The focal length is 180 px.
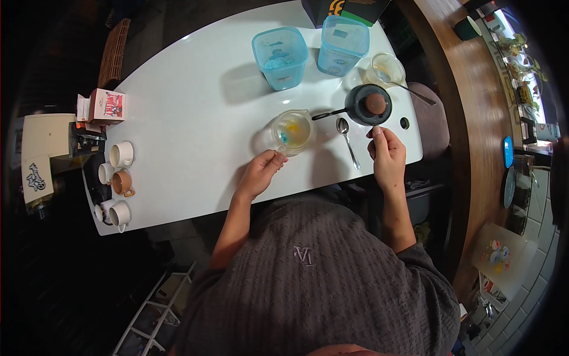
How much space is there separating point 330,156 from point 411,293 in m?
0.368

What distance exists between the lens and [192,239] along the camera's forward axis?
1.590m

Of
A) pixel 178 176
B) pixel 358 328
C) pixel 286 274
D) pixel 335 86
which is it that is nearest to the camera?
pixel 358 328

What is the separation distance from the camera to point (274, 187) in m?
0.456

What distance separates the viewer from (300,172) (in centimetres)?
45.6

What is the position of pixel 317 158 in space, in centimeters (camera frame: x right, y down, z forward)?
(7.6, -6.2, 45.4)

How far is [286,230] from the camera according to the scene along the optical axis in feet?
0.986

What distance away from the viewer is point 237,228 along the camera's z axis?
368 millimetres

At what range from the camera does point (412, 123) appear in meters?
0.426

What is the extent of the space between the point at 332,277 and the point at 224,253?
26.0cm

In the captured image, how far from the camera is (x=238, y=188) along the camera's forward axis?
371 millimetres

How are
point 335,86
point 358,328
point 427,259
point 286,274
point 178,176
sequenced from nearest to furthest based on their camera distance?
point 358,328, point 286,274, point 427,259, point 335,86, point 178,176

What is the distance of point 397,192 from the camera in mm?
279

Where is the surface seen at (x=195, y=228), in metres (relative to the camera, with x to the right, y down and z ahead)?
(-0.879, 0.430, 1.553)

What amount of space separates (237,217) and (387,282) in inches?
11.79

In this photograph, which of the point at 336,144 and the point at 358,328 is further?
the point at 336,144

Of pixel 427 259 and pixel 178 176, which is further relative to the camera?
pixel 178 176

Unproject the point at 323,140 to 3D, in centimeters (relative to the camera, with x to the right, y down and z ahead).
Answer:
(9.0, -10.8, 44.5)

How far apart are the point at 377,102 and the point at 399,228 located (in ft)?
0.771

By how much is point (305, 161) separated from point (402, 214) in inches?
10.28

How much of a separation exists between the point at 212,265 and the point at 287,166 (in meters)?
0.300

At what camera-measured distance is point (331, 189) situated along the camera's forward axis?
606 millimetres

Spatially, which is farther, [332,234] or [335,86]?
[335,86]
